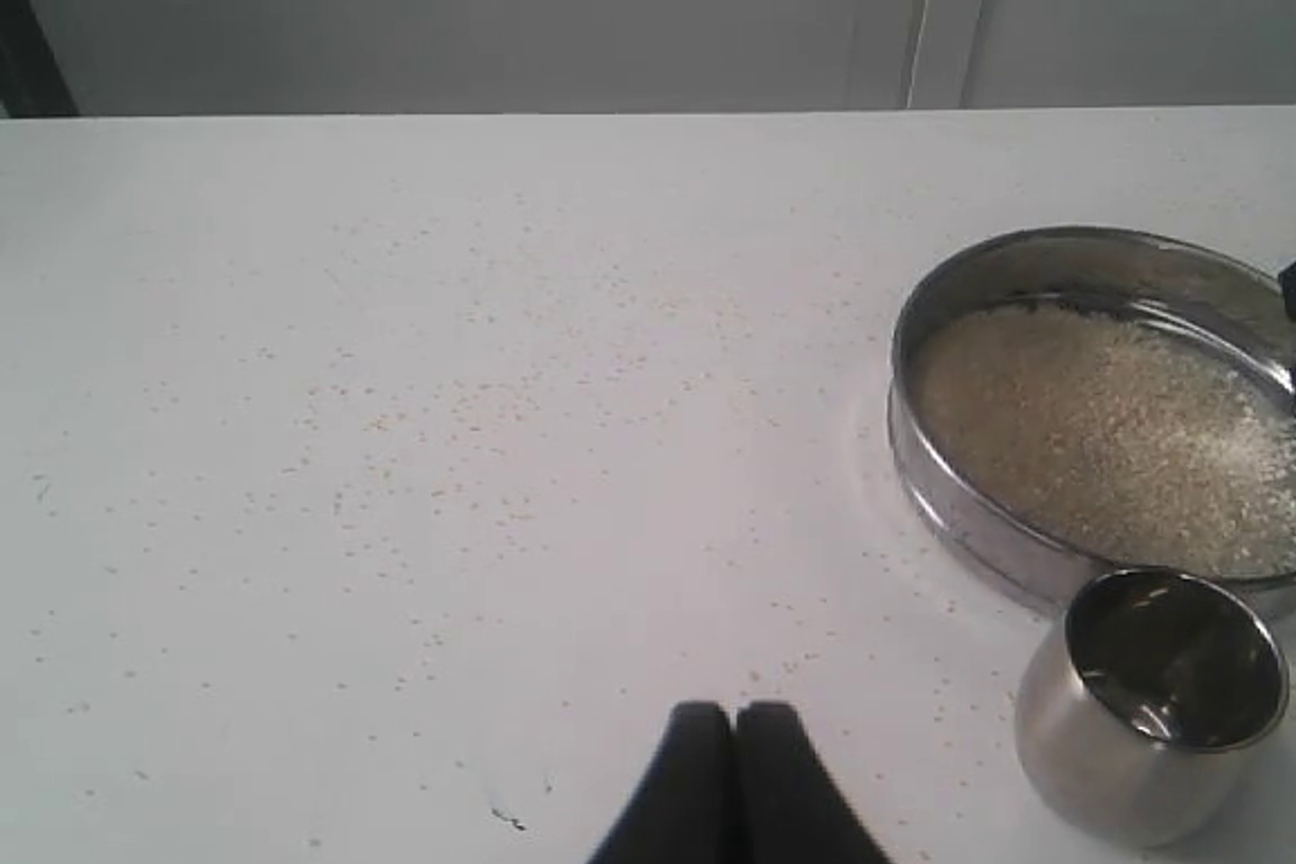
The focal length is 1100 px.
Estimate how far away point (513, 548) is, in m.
0.450
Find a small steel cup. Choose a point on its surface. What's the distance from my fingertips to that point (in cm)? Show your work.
Where the fingertips would meet: pixel (730, 783), depth ~ 12.0 cm
Small steel cup: pixel (1155, 685), depth ~ 38.9 cm
Forward = object depth - fingertip depth = 38.9 - 12.0 = 26.9 cm
Right of the fingertips ~ 15.2 cm
Down from the fingertips ~ 3.7 cm
Straight-line distance = sqrt(forward**2 + right**2 + down**2) = sqrt(26.9**2 + 15.2**2 + 3.7**2) = 31.1 cm
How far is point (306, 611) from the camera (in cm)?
42.8
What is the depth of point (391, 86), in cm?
103.0
